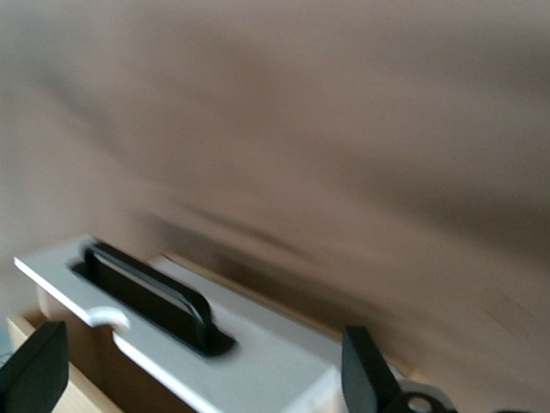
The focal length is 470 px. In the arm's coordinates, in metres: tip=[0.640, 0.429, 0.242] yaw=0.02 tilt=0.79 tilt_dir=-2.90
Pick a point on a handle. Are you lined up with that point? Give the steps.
Handle: pixel (133, 281)
Where the gripper would land if lowered vertically: (462, 178)
Offset right in the picture ≈ -0.218 m
Offset up in the picture ≈ -0.108 m
Picture right, in the arm's axes = (cos(yaw), sin(yaw)) = (cos(0.02), sin(0.02)) = (1.000, 0.020)
Picture up, in the arm's axes = (-sin(yaw), cos(yaw)) = (-0.020, 1.000)
Move = offset right · picture right + offset up · picture up = -0.218 · (1.000, 0.020) + (-0.108) · (-0.020, 1.000) = (-0.216, -0.112) m
Goal = tip + move = (0.640, 0.429) + (-0.216, -0.112) = (0.424, 0.317) m
Distance to move = √((-0.216)² + (-0.112)²) = 0.243 m
Lined up (within 0.02 m)? 0.243 ≥ 0.02, so no
